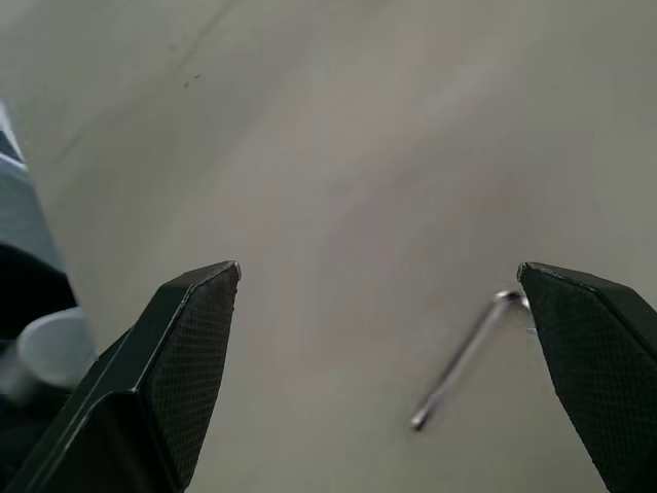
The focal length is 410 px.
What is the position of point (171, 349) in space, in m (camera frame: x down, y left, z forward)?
(0.016, 0.025, 0.064)

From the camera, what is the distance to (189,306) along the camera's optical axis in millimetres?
71

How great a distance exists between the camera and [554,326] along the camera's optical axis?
8.7 centimetres

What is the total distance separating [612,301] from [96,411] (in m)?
0.084

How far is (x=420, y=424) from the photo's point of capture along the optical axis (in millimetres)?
135

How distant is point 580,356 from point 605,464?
0.060ft

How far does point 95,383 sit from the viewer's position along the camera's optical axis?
0.190ft

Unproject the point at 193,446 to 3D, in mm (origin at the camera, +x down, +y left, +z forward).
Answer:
(36, 24, 72)

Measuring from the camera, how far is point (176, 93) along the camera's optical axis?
26.3 cm

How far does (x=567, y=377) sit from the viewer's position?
0.271ft

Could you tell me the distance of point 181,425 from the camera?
67 millimetres

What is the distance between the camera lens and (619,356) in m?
0.067

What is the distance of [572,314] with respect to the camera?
8.0cm

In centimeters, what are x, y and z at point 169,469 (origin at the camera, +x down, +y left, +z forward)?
(3.5, 2.5, 6.4)
